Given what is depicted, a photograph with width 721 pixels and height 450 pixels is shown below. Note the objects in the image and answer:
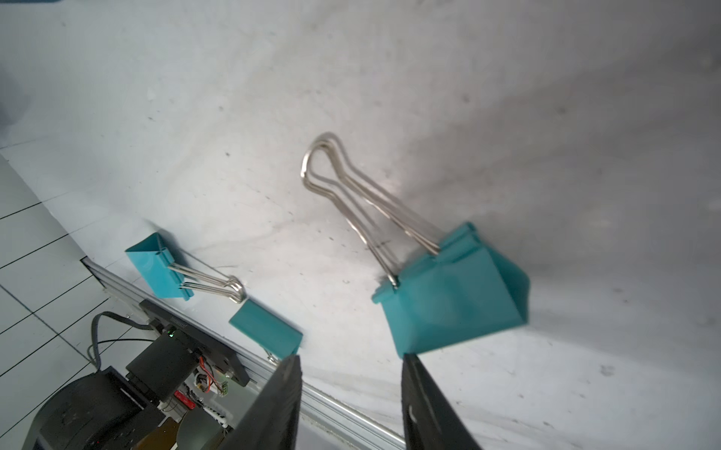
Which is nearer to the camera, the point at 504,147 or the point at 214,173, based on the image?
the point at 504,147

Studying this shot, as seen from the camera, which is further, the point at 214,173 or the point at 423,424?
the point at 214,173

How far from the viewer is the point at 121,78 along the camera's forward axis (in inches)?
4.74

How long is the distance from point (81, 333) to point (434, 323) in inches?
27.16

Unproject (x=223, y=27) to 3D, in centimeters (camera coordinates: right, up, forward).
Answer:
(-4.1, 5.9, 8.1)

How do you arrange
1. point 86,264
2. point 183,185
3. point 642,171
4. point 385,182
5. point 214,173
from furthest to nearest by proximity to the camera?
point 86,264 > point 183,185 > point 214,173 > point 385,182 > point 642,171

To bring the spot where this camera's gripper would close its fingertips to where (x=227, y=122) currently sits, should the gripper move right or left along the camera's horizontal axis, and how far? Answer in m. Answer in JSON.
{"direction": "left", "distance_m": 0.051}

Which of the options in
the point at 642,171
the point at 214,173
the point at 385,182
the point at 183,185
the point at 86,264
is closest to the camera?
the point at 642,171

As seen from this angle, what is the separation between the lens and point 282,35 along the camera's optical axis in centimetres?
7.4

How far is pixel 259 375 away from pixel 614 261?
0.327 metres

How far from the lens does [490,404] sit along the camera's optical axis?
0.120 metres

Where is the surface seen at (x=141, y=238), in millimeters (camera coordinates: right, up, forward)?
(-196, -11, 235)

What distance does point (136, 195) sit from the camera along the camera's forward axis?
18.7 centimetres

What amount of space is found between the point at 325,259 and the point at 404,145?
0.213ft

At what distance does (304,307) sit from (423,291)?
87mm

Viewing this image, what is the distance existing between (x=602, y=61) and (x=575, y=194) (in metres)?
0.027

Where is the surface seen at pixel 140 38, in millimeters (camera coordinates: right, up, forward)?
(-85, 70, 101)

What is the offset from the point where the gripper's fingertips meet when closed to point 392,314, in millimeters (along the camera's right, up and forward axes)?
(16, 17, 8)

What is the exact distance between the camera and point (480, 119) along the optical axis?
0.062m

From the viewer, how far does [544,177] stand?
62 millimetres

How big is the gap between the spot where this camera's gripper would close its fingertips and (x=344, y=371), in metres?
0.094

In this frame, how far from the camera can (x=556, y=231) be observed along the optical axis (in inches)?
2.66

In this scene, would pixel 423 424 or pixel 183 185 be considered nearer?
pixel 423 424

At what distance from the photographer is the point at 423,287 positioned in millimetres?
92

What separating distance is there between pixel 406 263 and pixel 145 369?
0.366 m

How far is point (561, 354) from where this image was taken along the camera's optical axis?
87 millimetres

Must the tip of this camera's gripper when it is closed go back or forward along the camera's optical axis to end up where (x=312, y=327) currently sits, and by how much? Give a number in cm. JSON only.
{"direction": "forward", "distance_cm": 6.9}
